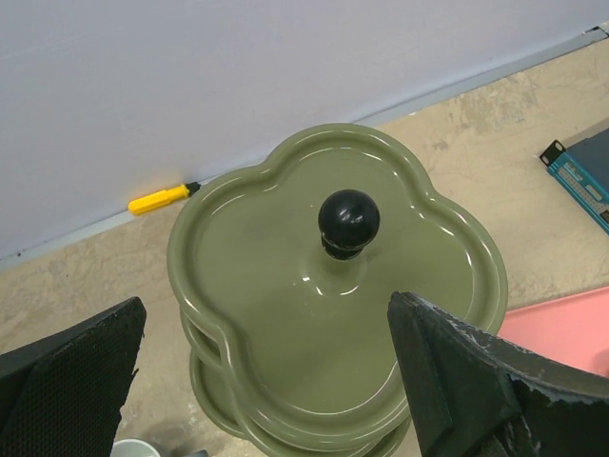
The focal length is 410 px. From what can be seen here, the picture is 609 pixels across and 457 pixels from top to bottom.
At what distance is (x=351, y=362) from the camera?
0.232 meters

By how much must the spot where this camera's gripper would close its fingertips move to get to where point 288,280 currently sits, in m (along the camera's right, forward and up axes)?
(0.002, 0.104, -0.005)

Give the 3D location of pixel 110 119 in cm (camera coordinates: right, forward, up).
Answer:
(-21.1, 43.7, 11.8)

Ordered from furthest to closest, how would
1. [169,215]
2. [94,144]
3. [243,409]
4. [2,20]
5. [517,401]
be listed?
[169,215]
[94,144]
[2,20]
[243,409]
[517,401]

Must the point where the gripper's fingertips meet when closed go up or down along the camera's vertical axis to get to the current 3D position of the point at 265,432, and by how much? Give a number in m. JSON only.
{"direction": "down", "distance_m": 0.086}

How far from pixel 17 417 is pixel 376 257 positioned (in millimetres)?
211

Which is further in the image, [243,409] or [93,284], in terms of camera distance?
[93,284]

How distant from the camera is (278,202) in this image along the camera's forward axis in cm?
27.4

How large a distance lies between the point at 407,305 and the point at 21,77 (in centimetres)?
40.0

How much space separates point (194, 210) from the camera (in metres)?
0.261

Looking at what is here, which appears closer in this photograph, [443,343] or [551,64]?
[443,343]

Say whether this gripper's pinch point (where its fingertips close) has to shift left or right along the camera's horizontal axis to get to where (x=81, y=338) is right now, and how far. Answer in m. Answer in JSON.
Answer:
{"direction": "left", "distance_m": 0.043}

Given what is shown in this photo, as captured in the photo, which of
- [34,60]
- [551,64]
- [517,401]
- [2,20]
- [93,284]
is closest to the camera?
[517,401]

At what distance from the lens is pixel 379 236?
26.6 centimetres

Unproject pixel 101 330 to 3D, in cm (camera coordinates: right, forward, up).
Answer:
(-5.5, 10.9, -2.8)

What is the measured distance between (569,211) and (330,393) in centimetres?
49.5

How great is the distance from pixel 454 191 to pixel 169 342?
418 millimetres

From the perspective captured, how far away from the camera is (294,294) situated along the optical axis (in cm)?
24.8

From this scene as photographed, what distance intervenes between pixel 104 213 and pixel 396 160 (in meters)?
0.429

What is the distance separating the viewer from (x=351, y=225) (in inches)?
7.56

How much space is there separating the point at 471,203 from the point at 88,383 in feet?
1.786

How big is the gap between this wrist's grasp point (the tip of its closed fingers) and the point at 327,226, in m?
0.061

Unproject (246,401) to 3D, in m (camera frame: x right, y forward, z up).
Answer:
(-0.031, 0.217, -0.092)

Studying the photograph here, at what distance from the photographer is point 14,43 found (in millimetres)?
335

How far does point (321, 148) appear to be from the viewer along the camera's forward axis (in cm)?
29.0

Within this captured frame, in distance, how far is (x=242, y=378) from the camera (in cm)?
22.2

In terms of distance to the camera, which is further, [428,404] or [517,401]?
[428,404]
